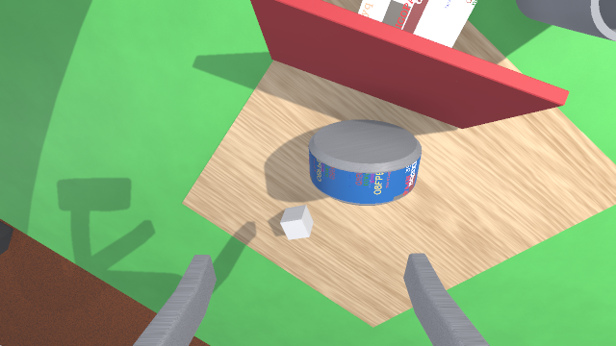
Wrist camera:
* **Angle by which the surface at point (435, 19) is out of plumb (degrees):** 90°
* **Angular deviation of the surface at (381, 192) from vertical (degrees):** 70°
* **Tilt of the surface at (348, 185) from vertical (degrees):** 79°
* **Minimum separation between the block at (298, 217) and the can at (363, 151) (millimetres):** 72 mm
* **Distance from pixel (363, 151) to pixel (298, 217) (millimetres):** 128 mm
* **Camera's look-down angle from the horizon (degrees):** 56°
